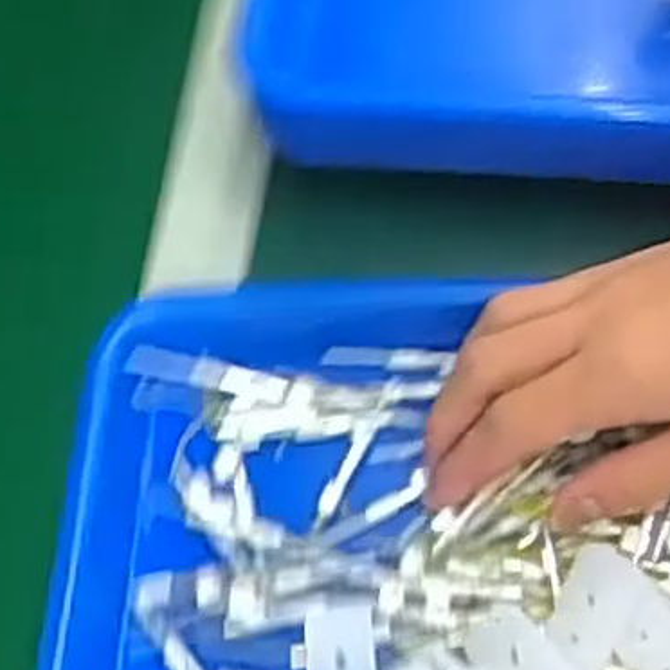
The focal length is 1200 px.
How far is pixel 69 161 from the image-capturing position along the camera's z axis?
687 millimetres

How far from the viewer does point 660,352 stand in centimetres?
37.3

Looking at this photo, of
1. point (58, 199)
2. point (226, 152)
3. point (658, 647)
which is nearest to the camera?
point (658, 647)

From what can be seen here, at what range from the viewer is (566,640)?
1.296 feet

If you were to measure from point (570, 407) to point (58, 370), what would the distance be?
1.364 feet

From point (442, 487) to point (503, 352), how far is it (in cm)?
5.4

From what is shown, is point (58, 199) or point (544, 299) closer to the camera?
point (544, 299)

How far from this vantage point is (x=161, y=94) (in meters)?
0.675

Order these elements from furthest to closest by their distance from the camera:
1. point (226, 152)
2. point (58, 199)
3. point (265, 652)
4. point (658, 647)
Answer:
point (58, 199), point (226, 152), point (265, 652), point (658, 647)

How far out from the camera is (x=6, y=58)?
25.34 inches

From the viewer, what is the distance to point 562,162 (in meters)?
0.459

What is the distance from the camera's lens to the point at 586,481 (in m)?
0.393

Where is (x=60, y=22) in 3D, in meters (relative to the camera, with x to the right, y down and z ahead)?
(-0.145, -0.165, 0.635)

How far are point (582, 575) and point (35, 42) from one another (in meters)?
0.415

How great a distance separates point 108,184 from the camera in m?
0.699

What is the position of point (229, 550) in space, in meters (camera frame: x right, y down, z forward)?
(-0.036, 0.075, 0.440)

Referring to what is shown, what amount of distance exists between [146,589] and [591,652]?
0.155m

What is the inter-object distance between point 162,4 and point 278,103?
21.4 cm

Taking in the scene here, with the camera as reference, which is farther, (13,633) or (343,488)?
(13,633)

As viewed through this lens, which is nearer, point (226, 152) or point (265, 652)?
point (265, 652)

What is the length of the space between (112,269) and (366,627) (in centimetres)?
35.9

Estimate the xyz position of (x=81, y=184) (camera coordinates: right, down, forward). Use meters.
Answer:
(-0.143, -0.086, 0.696)

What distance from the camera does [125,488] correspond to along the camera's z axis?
1.478ft
